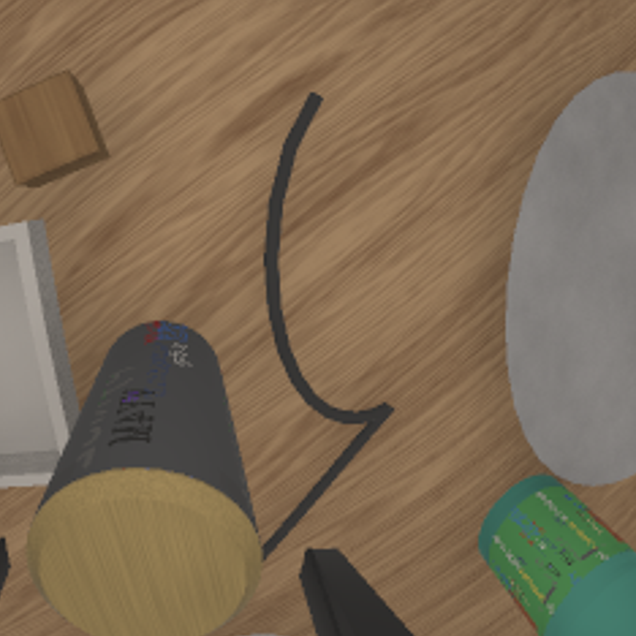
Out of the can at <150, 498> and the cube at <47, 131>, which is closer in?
Comparing how far the can at <150, 498> and the cube at <47, 131> are from the camera, the nearer is the can.
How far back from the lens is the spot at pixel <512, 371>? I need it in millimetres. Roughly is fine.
The distance from the camera to the spot at pixel <512, 371> is 248 mm.
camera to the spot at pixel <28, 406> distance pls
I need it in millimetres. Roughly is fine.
The picture puts the spot at pixel <28, 406> at a depth of 199 mm.
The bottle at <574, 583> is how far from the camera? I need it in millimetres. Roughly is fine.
The z-distance from the camera to the bottle at <574, 583> is 211 mm.
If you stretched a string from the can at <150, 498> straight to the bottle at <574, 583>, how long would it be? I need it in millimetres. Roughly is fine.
A straight line from the can at <150, 498> to the bottle at <574, 583> would be 229 mm long.
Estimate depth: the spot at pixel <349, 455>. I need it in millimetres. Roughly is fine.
The spot at pixel <349, 455> lies at roughly 244 mm from the camera.
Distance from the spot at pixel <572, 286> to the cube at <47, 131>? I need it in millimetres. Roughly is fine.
The segment joining the cube at <47, 131> and the spot at pixel <572, 286> has a length of 265 mm.
